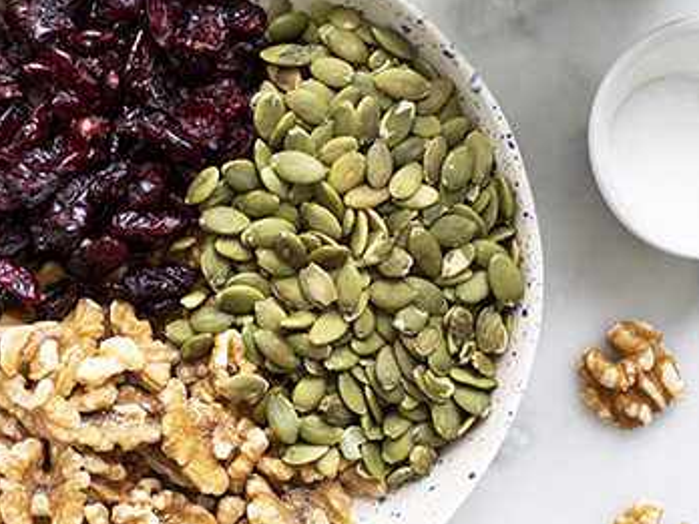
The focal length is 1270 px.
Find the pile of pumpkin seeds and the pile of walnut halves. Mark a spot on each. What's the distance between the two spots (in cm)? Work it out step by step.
Pile of pumpkin seeds: at (356, 251), depth ≈ 32.8 cm
Pile of walnut halves: at (111, 462), depth ≈ 33.4 cm
Gap across the image ≈ 8.4 cm
Depth gap = 33.4 - 32.8 = 0.6 cm
Distance = √(gap across the image² + depth gap²) = √(8.4² + 0.6²) = 8.4 cm
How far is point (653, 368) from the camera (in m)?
0.363
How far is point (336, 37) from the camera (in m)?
0.331
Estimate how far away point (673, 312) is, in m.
0.372
